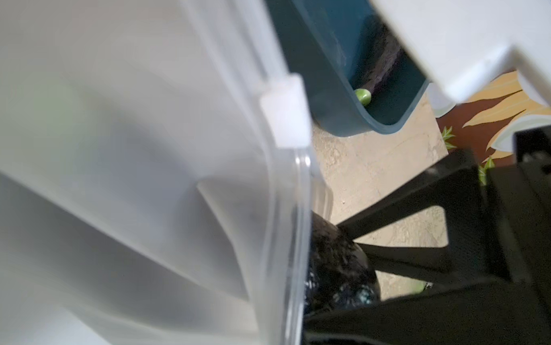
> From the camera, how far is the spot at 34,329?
roughly 15.4 cm
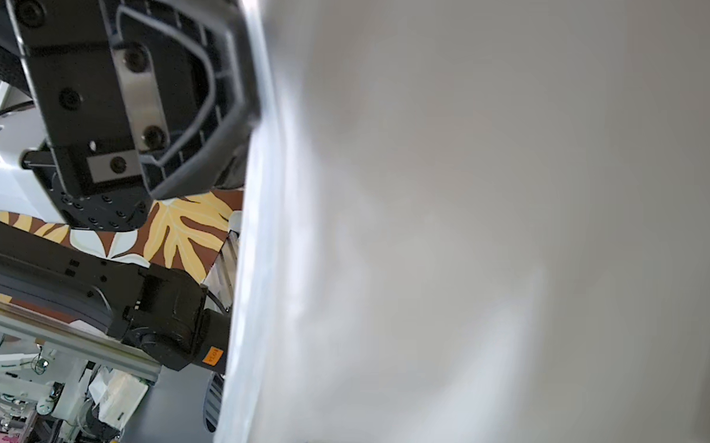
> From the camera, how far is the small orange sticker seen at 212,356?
roughly 42.3 cm
